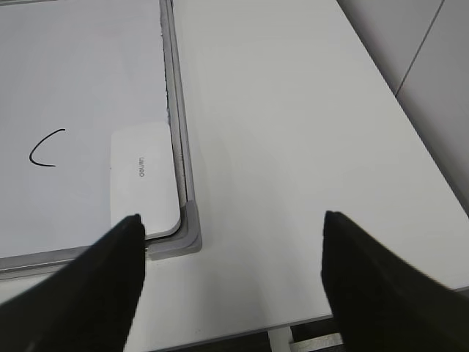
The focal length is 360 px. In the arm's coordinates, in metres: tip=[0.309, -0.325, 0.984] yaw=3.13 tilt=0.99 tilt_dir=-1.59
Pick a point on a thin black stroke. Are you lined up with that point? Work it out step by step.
Thin black stroke: pixel (59, 130)
Going straight down, the gripper lands at: (225, 329)
Error right in the image ≈ -0.189 m
Error up in the image ≈ 0.215 m
Image right, in the arm's axes = (cos(yaw), sin(yaw)) = (cos(3.13), sin(3.13)) = (-1.000, 0.012)
Image up, in the arm's axes = (-sin(yaw), cos(yaw)) = (-0.012, -1.000)
Move = error right * image right + error up * image up = -0.189 * (-1.000, 0.012) + 0.215 * (-0.012, -1.000) = (0.186, -0.217) m
New position = tip + move = (0.309, -0.325) + (0.186, -0.217) = (0.495, -0.542) m
Length of the move = sqrt(0.186^2 + (-0.217)^2) = 0.286 m
Lined up (within 0.02 m)? 0.286 >= 0.02, so no
